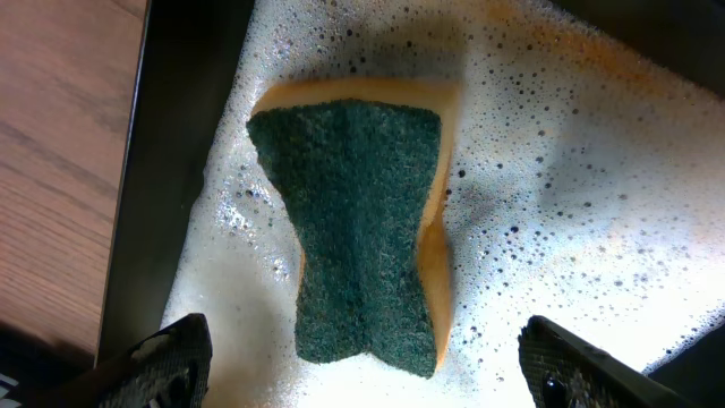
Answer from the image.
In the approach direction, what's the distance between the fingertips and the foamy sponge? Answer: 22 mm from the fingertips.
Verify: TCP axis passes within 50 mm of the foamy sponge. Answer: yes
